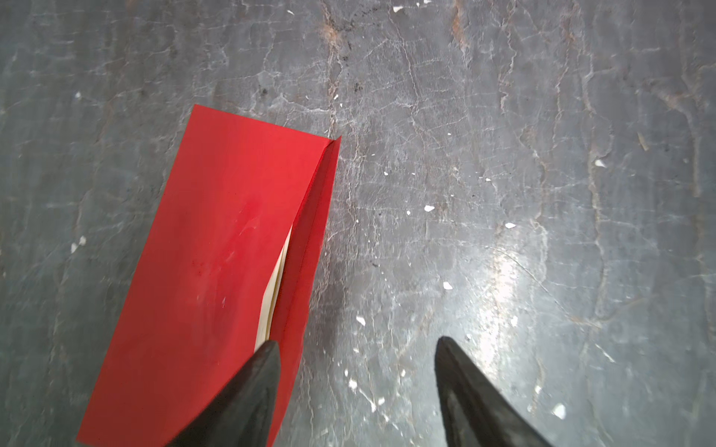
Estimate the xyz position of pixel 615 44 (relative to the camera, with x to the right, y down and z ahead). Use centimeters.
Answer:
(19.9, -12.0, 19.2)

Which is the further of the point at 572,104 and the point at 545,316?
the point at 572,104

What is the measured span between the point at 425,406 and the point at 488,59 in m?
0.235

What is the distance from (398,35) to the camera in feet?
0.646

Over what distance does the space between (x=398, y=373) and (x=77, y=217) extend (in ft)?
0.811

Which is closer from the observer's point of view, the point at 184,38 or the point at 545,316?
the point at 545,316

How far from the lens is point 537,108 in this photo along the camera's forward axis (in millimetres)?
186

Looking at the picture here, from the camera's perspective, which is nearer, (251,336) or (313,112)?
(251,336)

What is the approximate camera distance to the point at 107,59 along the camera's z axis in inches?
7.81

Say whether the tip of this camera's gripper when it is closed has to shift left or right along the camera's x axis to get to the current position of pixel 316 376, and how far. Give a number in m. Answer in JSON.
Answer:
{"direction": "left", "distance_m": 0.026}

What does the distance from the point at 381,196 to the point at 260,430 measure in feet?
0.440

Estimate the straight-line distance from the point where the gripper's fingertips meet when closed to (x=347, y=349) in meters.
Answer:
0.078

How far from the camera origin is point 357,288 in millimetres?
169

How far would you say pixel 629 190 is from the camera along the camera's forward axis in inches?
6.91

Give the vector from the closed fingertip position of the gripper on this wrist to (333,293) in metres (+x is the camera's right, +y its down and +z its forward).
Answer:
(-0.015, 0.001, 0.075)

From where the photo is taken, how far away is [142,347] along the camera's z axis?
0.165m

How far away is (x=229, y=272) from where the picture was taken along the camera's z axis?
17.0 centimetres

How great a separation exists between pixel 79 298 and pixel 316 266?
0.165 meters

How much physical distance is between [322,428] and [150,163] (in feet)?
0.688

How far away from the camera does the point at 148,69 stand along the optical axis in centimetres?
19.7

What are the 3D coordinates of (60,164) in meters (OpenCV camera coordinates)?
(-0.222, -0.033, 0.186)

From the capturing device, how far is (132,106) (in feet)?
0.631

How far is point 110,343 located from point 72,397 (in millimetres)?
38

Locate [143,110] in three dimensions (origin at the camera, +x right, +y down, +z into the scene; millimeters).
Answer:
(-164, -73, 192)

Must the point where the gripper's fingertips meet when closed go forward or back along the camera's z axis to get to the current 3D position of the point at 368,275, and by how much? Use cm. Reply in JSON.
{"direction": "forward", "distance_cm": 7.7}
